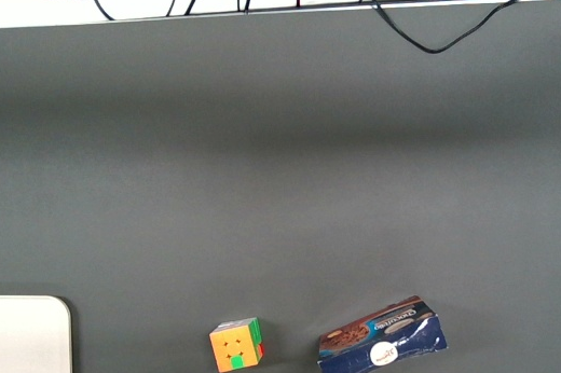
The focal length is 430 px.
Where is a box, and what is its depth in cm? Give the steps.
Position in the image: (405, 330)
Edges: (319, 364), (438, 318)
Apparent size = √((438 - 319)² + (364 - 318)²) = 128 px
Real size ≈ 15.5 cm
Distance from the camera = focal length · real size / apparent size = 430 · 15.5 / 128 = 52.1 cm
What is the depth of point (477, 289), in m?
0.628
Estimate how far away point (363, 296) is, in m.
0.633
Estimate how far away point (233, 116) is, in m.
0.622
